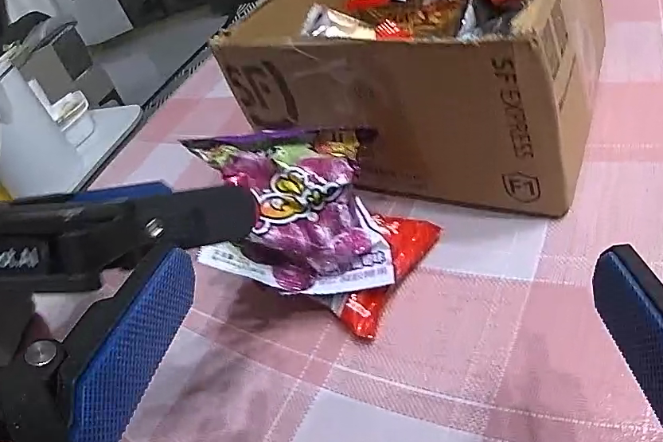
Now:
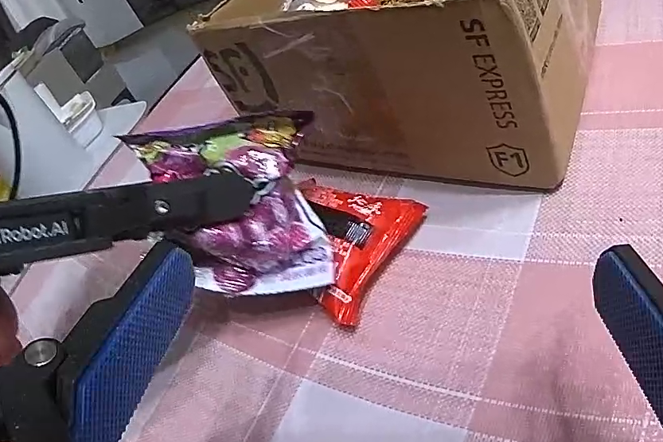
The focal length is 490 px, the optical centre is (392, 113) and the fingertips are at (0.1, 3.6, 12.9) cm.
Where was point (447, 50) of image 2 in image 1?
[476, 84]
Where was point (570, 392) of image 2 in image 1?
[574, 400]
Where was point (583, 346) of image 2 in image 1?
[586, 358]
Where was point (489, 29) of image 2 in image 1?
[518, 69]
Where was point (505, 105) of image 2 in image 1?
[524, 137]
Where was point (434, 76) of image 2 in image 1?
[460, 106]
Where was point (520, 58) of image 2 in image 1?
[543, 95]
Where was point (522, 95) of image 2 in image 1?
[541, 129]
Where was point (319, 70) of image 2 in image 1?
[345, 93]
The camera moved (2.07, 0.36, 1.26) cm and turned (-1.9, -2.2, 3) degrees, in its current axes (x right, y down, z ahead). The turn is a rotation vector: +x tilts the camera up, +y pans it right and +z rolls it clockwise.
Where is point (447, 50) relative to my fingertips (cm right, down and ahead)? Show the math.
Same point in image 1: (476, 84)
Lens distortion: small
Without the rotation = (476, 84) rotated by (1.9, 2.2, -3) degrees = (494, 62)
Parallax in x = 494 - 447 = 47 px
Pixels from centre = 494 - 392 = 102 px
Depth = (focal length · move right - pixels from centre · move ahead) / parallax = (490 · 2.07 - 102 · 1.26) / 47 = (1014.3 - 128.52) / 47 = 885.78 / 47 = 18.8 cm
Right of the camera = (x - centre x) · depth / focal length = (447 - 392) · 18.8 / 490 = 2.1 cm
Down from the camera = (y - centre y) · depth / focal length = (50 - 113) · 18.8 / 490 = -2.4 cm
From the fingertips = (right, down, depth) - fingertips = (2.1, -2.4, 18.8) - (0.1, 3.6, 12.9) = (2.0, -6.0, 5.9) cm
Is that point where the fingertips would close? no
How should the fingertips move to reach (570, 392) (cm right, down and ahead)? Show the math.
Same point in image 1: (574, 400)
Lens distortion: too large to triangulate
Depth ≈ 14.7 cm
Right of the camera ≈ 6.4 cm
Down from the camera ≈ 10.0 cm
From the fingertips = (right, down, depth) - fingertips = (6.4, 10.0, 14.7) - (0.1, 3.6, 12.9) = (6.3, 6.4, 1.8) cm
Is that point where the fingertips would close? no
